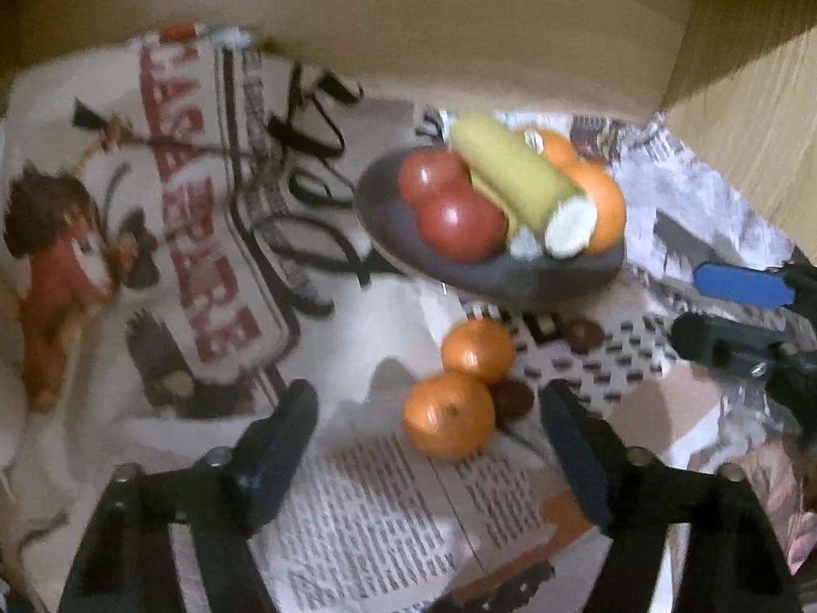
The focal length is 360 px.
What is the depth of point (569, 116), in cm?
37.1
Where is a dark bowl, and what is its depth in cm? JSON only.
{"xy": [544, 281], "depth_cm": 20.2}
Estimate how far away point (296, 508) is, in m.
0.114
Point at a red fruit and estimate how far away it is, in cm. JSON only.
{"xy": [463, 226], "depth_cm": 18.1}
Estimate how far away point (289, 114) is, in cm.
20.3
